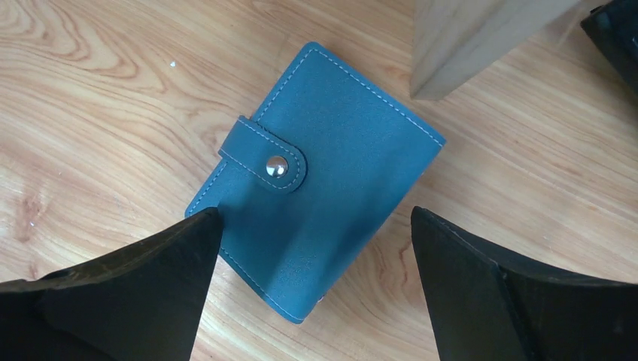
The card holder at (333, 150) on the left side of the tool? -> Nope.
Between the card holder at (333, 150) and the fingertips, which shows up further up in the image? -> The card holder at (333, 150).
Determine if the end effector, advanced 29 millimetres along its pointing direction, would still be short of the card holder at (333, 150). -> Nope.
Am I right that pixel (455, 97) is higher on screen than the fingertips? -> Yep.
